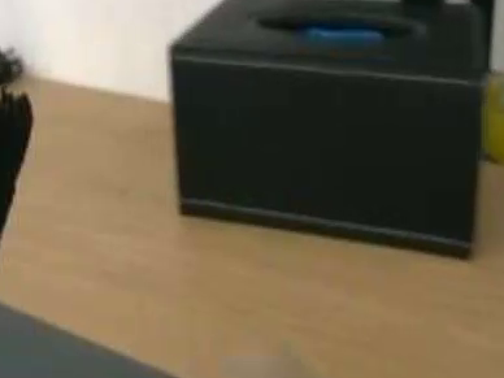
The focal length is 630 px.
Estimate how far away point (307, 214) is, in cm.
42.7
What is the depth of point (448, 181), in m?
0.387
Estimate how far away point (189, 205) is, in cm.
45.6
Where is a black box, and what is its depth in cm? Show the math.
Location: (327, 114)
Edge pixels: (174, 112), (480, 131)
Apparent size = √((480 - 174)² + (131 - 112)²) = 307 px
True size ≈ 19.8 cm
Distance from the camera = focal length × true size / apparent size = 630 × 19.8 / 307 = 40.6 cm
